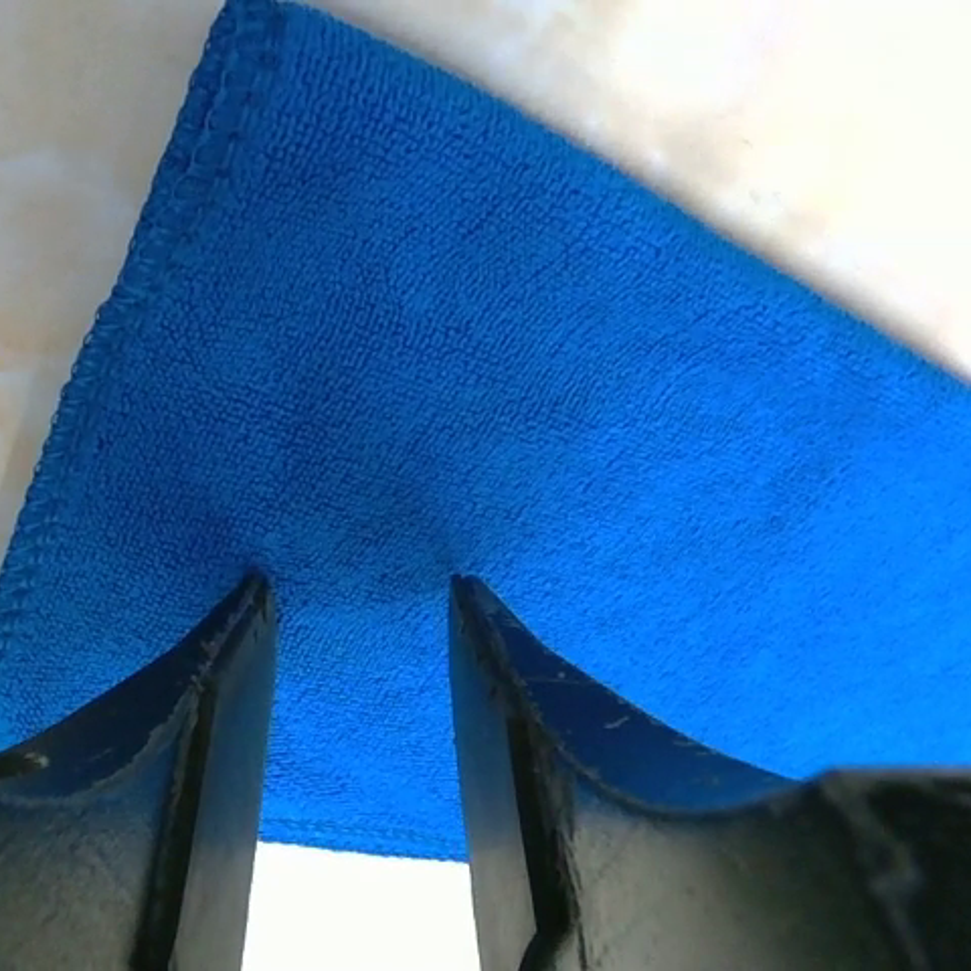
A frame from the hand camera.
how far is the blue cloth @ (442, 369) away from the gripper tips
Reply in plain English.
Something like 1.6 inches.

